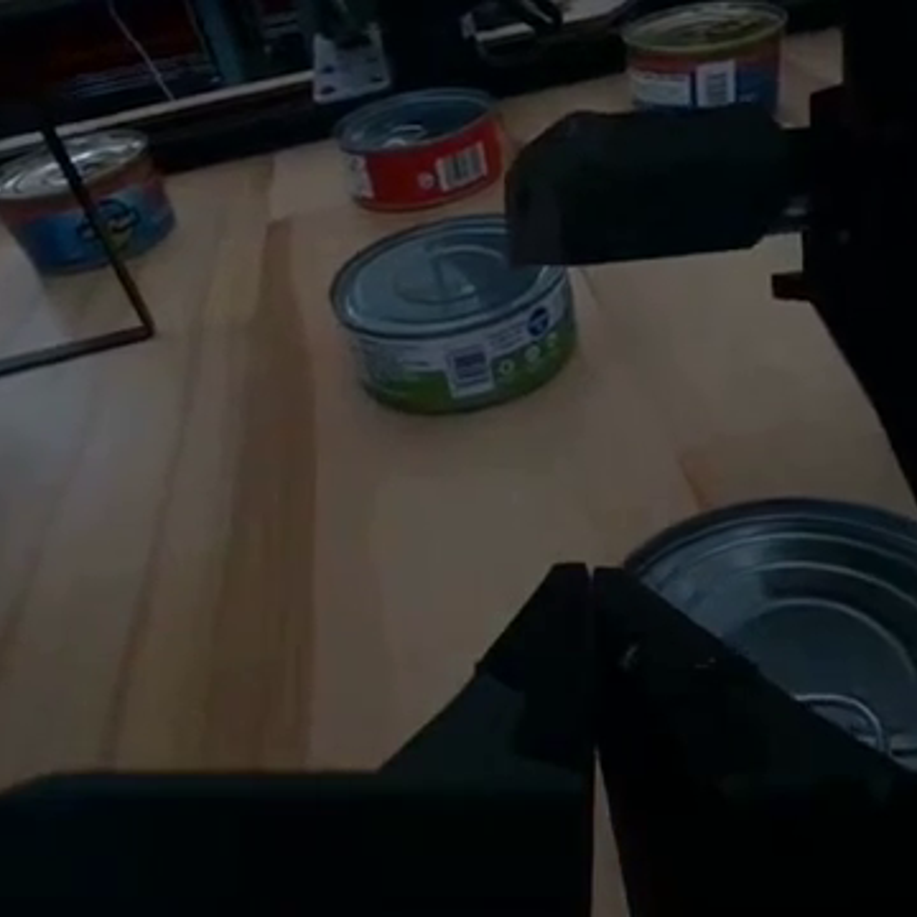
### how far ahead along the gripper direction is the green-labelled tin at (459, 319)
16.4 cm

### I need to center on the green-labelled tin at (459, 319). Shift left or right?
Left

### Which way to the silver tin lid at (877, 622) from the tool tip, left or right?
Right

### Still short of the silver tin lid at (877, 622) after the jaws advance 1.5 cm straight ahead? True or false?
True

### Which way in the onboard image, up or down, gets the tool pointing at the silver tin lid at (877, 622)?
Down

